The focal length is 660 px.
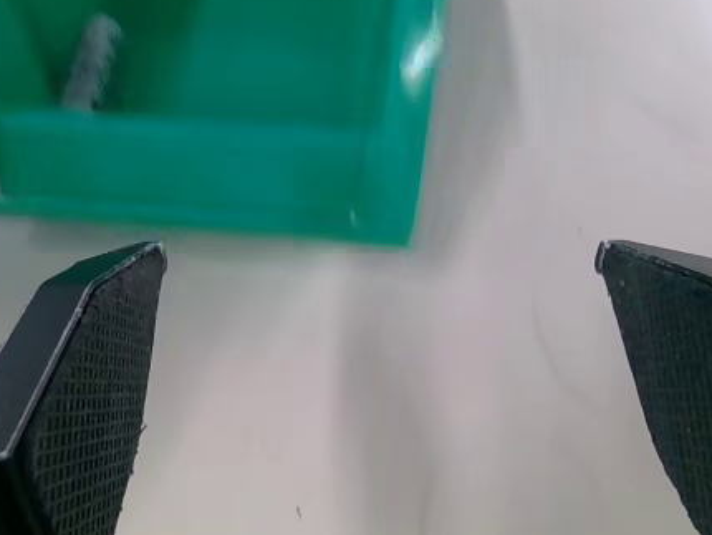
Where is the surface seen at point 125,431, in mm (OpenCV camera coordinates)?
(-28, 20, 78)

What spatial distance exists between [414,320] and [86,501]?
13.5 centimetres

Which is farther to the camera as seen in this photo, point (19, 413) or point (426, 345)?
point (426, 345)

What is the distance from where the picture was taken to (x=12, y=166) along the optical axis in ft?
0.547

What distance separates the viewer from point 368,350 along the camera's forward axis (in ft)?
0.618

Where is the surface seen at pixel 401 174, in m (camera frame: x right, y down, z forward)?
(0.012, -0.025, 0.173)

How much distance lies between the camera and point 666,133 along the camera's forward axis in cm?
24.2

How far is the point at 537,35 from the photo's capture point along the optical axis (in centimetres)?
25.5

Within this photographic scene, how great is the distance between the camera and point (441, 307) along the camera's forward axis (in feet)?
0.646

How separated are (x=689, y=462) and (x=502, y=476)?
0.326 feet

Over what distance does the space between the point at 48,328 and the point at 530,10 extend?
0.805 ft

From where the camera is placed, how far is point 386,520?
0.555 feet

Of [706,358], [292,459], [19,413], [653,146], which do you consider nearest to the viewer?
[19,413]

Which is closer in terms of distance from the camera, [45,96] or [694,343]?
[694,343]

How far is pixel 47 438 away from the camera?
5.9 cm

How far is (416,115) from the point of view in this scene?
168mm

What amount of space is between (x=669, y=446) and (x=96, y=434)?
7.0cm

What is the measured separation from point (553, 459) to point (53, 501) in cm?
14.8

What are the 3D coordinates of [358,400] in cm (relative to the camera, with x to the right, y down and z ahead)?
(0.0, 3.6, 18.2)

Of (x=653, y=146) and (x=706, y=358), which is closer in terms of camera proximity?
(x=706, y=358)

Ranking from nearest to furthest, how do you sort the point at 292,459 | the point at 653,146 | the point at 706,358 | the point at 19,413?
the point at 19,413
the point at 706,358
the point at 292,459
the point at 653,146

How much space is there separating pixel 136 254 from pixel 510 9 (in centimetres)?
21.9

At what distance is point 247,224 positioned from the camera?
0.176m
